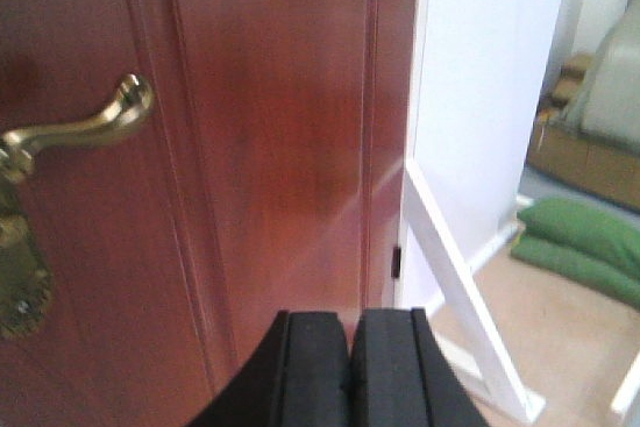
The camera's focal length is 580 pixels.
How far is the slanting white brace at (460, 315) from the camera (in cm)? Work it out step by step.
Physical span ≈ 60.0 cm
Opposite edges: (402, 206), (517, 420)
Apparent span = √((517 − 402)² + (420 − 206)²) = 243 px
Distance = focal length × physical span / apparent span = 580 × 60.0 / 243 = 143.2 cm
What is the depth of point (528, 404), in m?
1.406
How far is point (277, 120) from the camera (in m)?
0.694
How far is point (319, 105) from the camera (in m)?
0.778
